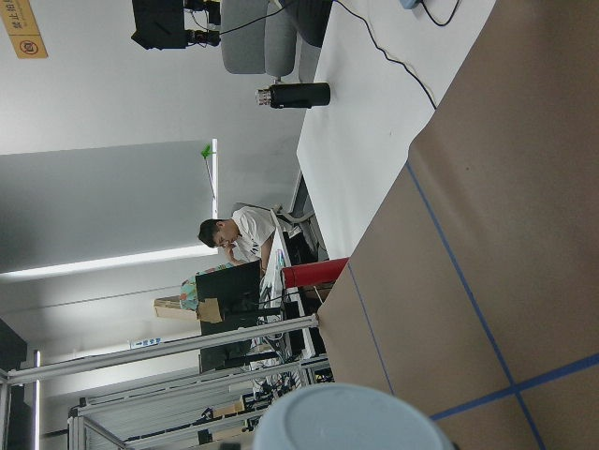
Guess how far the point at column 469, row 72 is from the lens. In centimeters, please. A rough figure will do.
59 cm
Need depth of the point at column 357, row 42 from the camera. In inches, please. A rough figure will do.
44 in
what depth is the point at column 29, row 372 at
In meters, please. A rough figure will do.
1.18 m
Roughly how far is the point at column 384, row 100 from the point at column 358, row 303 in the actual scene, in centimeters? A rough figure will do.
50 cm
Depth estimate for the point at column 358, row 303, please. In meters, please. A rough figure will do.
1.07 m
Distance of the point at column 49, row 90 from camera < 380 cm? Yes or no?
yes
